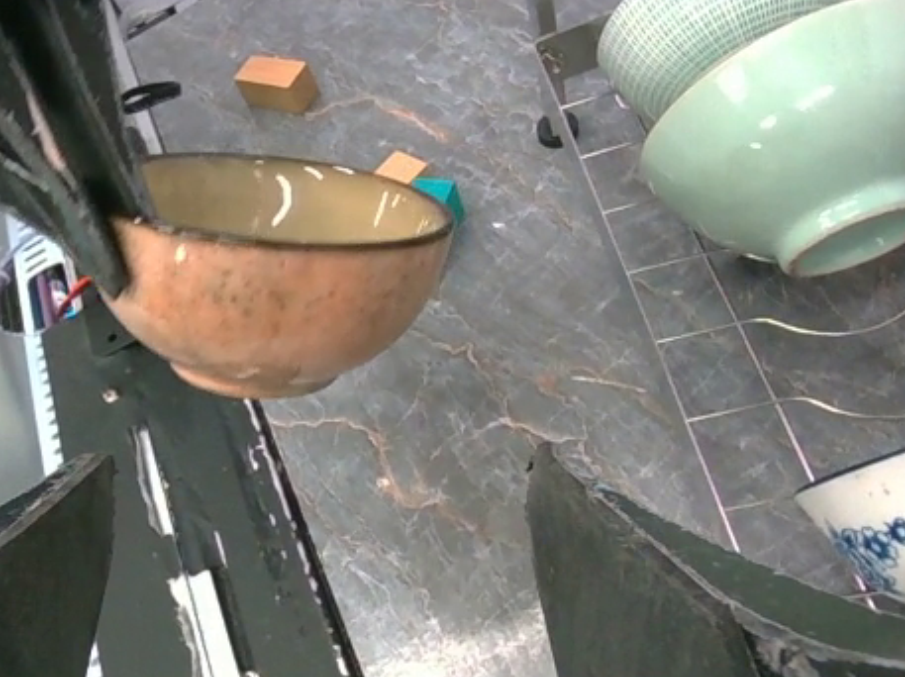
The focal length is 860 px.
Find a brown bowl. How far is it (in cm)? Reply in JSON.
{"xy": [288, 256], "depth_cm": 24.1}
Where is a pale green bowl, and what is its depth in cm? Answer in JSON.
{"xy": [803, 147], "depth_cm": 29.0}
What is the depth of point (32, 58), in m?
0.23
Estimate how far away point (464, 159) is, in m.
0.51
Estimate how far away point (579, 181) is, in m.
0.47
